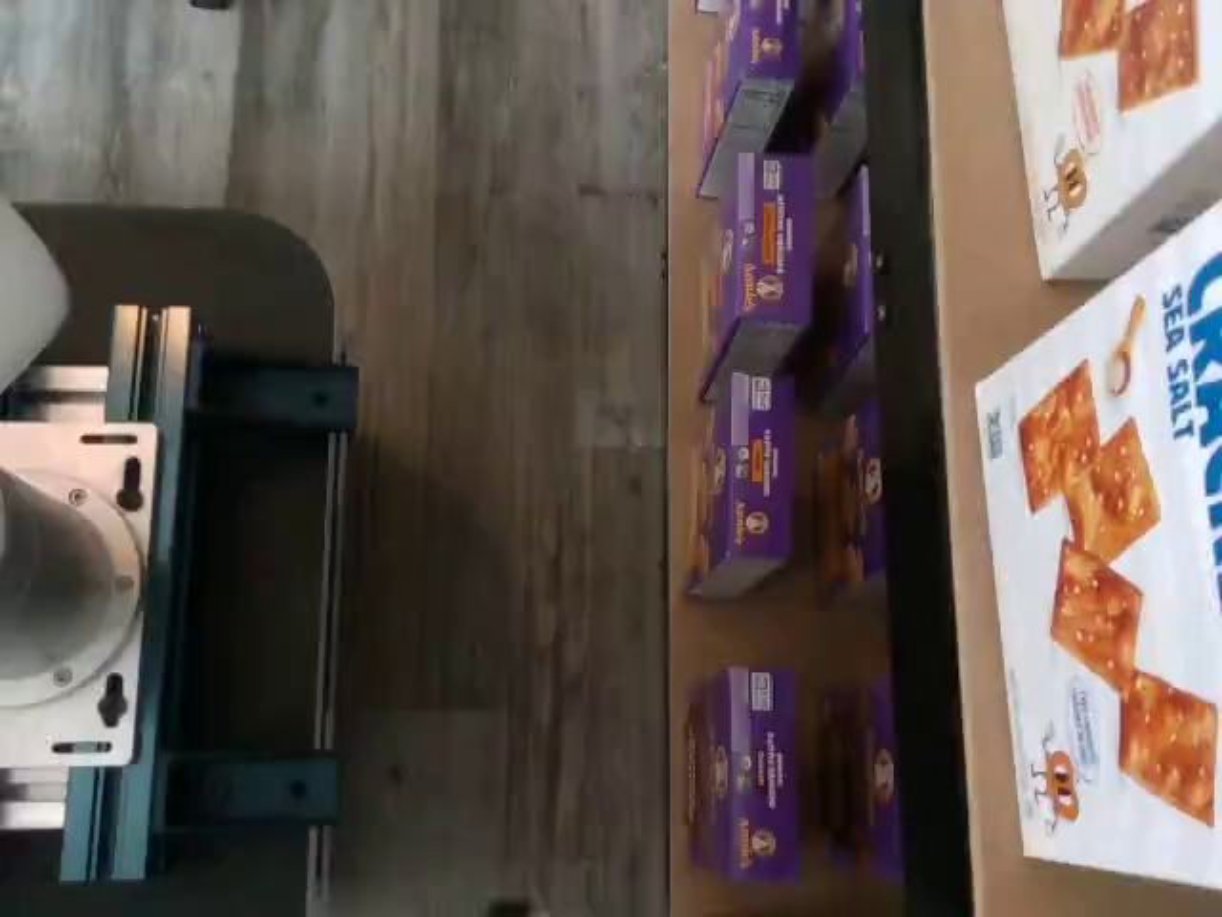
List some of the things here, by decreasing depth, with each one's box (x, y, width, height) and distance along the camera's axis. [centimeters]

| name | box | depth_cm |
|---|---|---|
| purple snack box | [815, 0, 52, 197] | 102.8 |
| purple snack box | [831, 166, 45, 224] | 94.3 |
| purple snack box | [817, 397, 69, 199] | 93.5 |
| purple snack box | [697, 0, 105, 199] | 91.9 |
| purple snack box | [699, 153, 114, 246] | 86.5 |
| purple snack box | [689, 373, 107, 225] | 82.1 |
| purple snack box | [867, 678, 36, 203] | 81.1 |
| purple snack box | [685, 667, 115, 216] | 78.4 |
| white cracker box | [1004, 0, 218, 279] | 32.4 |
| white cracker box | [976, 204, 246, 682] | 28.6 |

